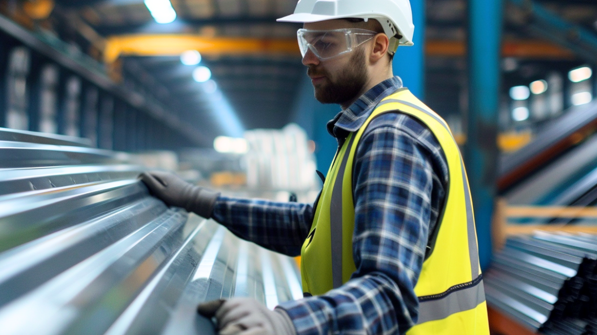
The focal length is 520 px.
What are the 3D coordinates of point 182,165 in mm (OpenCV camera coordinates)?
(-2414, -49, 10657)

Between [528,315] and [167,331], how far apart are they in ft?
7.98

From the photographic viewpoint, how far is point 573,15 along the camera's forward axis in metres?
12.2

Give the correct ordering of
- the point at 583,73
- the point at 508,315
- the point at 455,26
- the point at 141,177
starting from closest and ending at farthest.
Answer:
the point at 141,177
the point at 508,315
the point at 455,26
the point at 583,73

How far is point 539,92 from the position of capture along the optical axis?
20.3m

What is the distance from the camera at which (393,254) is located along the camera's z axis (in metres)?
1.07

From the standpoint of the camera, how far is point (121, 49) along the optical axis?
38.0 feet

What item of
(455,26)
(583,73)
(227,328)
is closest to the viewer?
(227,328)

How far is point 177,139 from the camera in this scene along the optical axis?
74.6 feet

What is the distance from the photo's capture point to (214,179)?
32.6 feet

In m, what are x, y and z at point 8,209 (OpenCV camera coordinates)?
(-0.58, 0.08, 1.00)

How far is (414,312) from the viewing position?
1.10 m

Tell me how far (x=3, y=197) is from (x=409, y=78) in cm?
349

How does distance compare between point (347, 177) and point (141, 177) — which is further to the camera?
point (141, 177)

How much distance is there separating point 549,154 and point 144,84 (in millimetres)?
11523

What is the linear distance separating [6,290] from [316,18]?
104 cm

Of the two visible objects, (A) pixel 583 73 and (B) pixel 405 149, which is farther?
(A) pixel 583 73

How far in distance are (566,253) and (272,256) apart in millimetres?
1780

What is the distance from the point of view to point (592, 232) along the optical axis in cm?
432

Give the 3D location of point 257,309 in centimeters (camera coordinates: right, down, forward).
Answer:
(-8, 28, 102)

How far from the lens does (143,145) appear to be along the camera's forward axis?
15.6 m

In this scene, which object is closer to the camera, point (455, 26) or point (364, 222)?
point (364, 222)

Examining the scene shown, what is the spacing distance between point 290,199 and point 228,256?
1.03ft
